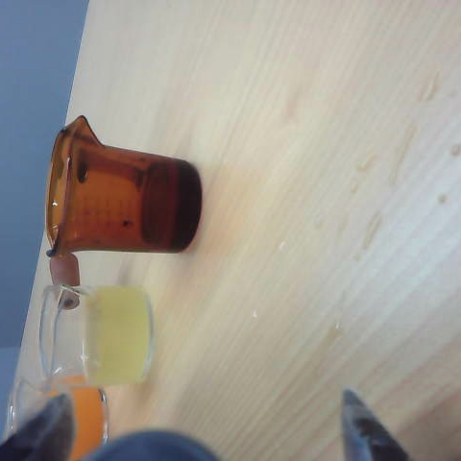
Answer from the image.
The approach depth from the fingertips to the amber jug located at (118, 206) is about 11 cm.
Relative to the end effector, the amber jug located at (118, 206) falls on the left.
